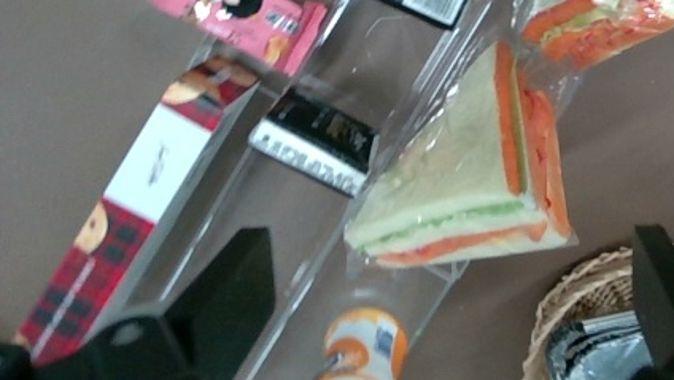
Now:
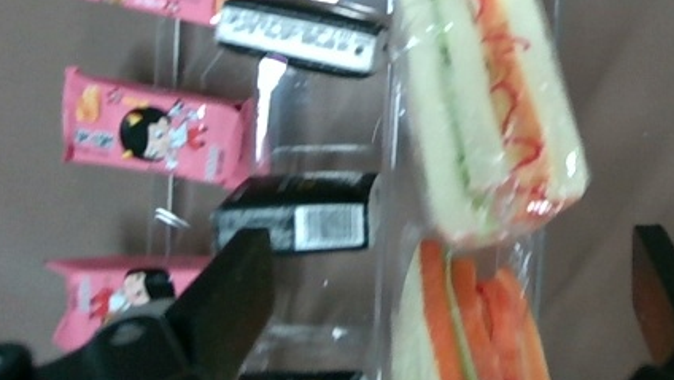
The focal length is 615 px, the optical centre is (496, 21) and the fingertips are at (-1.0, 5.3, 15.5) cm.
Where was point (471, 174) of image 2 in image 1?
out of view
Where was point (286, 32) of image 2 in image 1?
out of view
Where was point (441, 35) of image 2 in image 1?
out of view
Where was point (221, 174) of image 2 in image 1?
out of view
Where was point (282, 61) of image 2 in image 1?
out of view
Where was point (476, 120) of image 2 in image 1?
out of view
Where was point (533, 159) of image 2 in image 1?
out of view
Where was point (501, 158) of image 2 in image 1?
out of view
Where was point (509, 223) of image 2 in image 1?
[627, 13]
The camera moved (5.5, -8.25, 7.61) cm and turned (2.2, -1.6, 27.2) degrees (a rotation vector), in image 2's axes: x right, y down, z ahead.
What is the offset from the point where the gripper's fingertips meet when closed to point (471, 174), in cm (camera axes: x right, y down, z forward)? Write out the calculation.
Same point in image 1: out of view, so can't triangulate
Depth by eye ≈ 19.0 cm
Right of the camera = (x - centre x) * depth / focal length = (471 - 496) * 19.0 / 615 = -0.8 cm
Down from the camera = (y - centre y) * depth / focal length = (174 - 21) * 19.0 / 615 = 4.7 cm
Offset = (right, down, depth) - fingertips = (-0.8, 4.7, 19.0) - (-1.0, 5.3, 15.5) = (0.2, -0.6, 3.5) cm
Would the fingertips close on that exact spot? no
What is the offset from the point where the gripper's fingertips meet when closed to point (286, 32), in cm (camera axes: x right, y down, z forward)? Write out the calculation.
Same point in image 1: out of view, so can't triangulate
Depth by eye ≈ 29.1 cm
Right of the camera = (x - centre x) * depth / focal length = (286 - 496) * 29.1 / 615 = -9.9 cm
Down from the camera = (y - centre y) * depth / focal length = (32 - 21) * 29.1 / 615 = 0.5 cm
Offset = (right, down, depth) - fingertips = (-9.9, 0.5, 29.1) - (-1.0, 5.3, 15.5) = (-8.9, -4.8, 13.6) cm
Would the fingertips close on that exact spot? no
